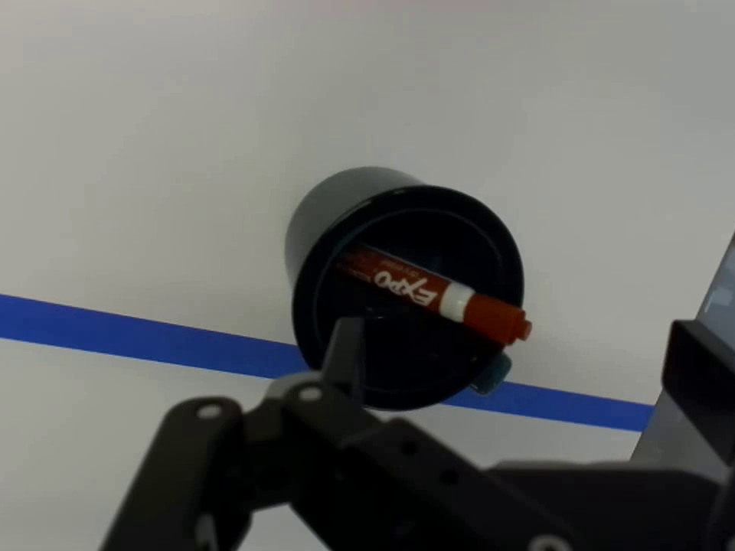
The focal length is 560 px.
Can you tell how far the spot at pixel [23, 344] is from the camera (centimeters)?
30.4
Estimate how far the spot at pixel [503, 112] lies from the spot at pixel [250, 70] in the physical scene. [centimeters]
14.0
What's the range from the camera to the spot at pixel [250, 70] (centimeters)?
28.3
Say which is more distant from the camera: the spot at pixel [703, 209] or the spot at pixel [503, 112].
spot at pixel [703, 209]
